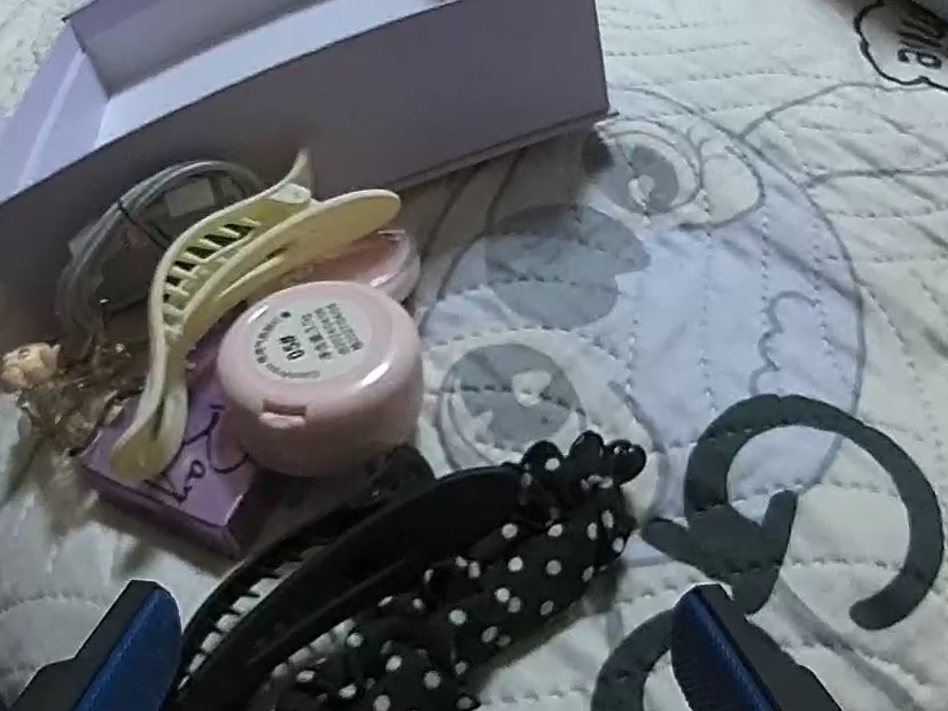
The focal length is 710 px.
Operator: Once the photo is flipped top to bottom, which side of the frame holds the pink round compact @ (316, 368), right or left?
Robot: left
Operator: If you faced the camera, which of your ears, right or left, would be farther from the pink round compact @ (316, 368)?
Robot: left
